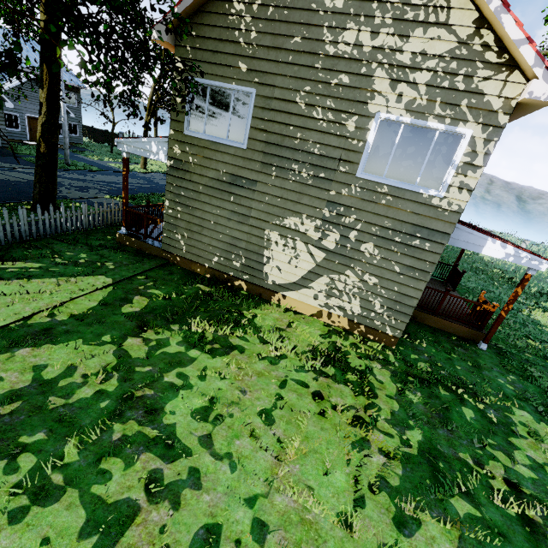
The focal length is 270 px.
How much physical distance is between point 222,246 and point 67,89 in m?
34.9

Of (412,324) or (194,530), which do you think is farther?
(412,324)

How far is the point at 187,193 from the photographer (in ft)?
27.6

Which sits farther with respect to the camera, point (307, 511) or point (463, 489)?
point (463, 489)

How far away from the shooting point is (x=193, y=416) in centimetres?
448

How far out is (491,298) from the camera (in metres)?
14.1

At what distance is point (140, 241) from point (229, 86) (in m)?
5.76

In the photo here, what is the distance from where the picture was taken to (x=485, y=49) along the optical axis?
5258mm

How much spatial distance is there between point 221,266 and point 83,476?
6.10 meters

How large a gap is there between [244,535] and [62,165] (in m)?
25.9

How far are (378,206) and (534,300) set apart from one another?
14855mm

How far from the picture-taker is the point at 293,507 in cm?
363

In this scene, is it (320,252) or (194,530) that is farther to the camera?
(320,252)

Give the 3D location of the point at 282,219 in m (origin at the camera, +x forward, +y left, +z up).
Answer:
(7.66, -0.23, 1.52)

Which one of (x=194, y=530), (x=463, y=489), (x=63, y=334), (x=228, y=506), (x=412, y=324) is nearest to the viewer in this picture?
(x=194, y=530)

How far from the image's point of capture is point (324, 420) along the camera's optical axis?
4.98 metres

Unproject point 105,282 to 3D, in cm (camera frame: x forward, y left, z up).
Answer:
(741, 455, -22)

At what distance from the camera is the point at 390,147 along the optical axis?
20.7 ft

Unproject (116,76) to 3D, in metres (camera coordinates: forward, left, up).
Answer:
(5.79, 3.32, 4.17)

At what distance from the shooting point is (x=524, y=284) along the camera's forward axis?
7.97 meters

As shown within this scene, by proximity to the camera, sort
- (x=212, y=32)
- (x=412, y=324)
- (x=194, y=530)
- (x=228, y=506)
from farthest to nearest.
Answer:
1. (x=412, y=324)
2. (x=212, y=32)
3. (x=228, y=506)
4. (x=194, y=530)

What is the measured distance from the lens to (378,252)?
7.05m

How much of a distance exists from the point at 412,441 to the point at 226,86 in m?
8.98
